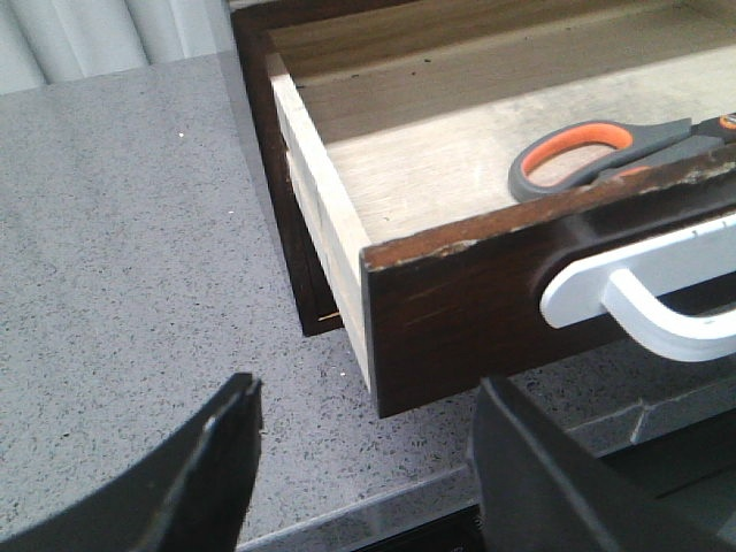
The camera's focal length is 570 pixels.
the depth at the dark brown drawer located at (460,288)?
approximately 16.5 centimetres

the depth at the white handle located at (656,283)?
approximately 18.2 centimetres

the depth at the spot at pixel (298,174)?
approximately 25.8 centimetres

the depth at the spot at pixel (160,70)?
approximately 70.2 centimetres

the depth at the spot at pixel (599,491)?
approximately 7.5 centimetres

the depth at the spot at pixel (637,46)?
approximately 37.3 centimetres

